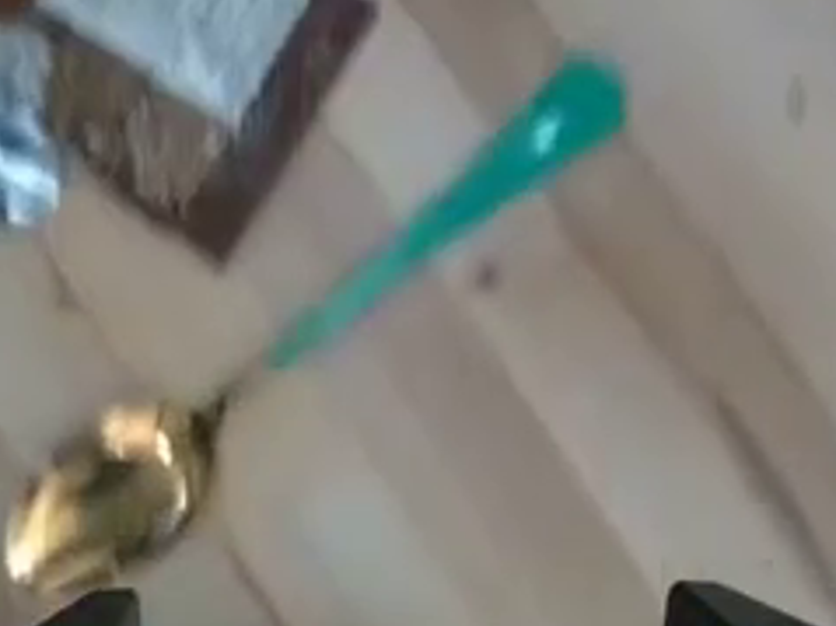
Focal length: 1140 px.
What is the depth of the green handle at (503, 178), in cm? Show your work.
Real span ≈ 9.6 cm
Edge pixels: (332, 343), (617, 70)
Span in the image = √((617 - 332)² + (343 - 70)²) = 395 px
Depth = focal length · real span / span in the image = 1140 · 9.6 / 395 = 27.7 cm
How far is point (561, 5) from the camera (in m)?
0.267
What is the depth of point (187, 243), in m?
0.303
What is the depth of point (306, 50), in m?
0.284
